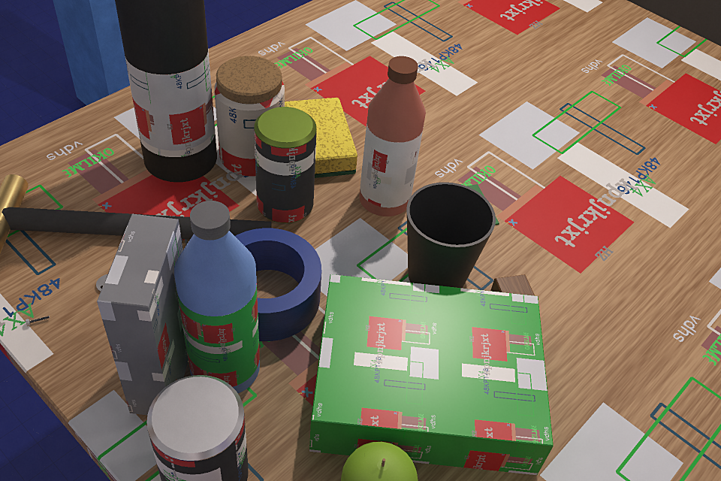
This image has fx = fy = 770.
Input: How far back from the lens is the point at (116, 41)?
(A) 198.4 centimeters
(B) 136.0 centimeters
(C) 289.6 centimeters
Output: A
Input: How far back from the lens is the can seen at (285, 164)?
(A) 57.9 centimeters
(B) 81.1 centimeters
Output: B
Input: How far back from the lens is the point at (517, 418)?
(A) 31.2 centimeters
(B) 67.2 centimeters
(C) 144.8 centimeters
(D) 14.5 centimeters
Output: B
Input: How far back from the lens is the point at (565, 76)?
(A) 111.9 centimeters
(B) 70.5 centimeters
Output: A
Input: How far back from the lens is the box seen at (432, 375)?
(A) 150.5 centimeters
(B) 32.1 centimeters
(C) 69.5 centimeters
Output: C
